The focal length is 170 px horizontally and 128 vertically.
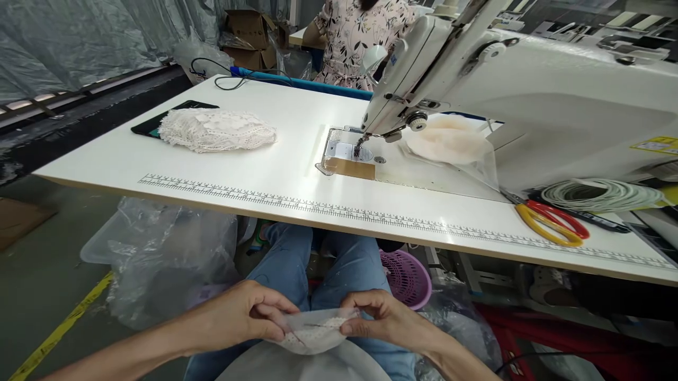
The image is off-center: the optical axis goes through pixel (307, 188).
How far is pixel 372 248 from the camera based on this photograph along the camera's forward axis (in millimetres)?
416

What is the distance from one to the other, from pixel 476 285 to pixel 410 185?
46.17 inches

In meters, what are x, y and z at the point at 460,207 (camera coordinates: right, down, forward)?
(0.263, 0.044, 0.284)

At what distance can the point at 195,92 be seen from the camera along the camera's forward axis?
1.309 ft

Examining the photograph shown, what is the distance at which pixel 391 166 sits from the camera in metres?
0.326

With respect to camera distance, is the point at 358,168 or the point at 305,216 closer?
the point at 305,216

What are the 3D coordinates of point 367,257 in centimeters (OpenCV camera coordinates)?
(14.5, 22.4, 40.1)

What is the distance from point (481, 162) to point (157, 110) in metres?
0.671

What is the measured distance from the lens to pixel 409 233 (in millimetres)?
237

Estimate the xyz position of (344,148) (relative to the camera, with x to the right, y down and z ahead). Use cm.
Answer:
(7.8, -10.9, 34.3)

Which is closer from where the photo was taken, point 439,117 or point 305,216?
point 305,216

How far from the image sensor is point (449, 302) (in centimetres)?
74.6

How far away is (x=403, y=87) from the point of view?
188 mm

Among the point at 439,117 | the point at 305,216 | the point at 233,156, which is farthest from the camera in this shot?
the point at 439,117

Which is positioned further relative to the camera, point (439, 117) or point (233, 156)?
point (439, 117)

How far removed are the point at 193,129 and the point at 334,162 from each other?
24.2 centimetres

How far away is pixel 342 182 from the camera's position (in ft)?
0.926

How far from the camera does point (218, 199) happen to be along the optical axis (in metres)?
0.233

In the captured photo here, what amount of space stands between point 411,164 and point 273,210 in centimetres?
29.9

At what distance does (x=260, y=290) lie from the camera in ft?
0.621

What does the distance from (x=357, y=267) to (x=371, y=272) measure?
0.033 metres

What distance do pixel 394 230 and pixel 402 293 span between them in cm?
87.2

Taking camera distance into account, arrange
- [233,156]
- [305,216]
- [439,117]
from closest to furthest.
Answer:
[305,216], [233,156], [439,117]
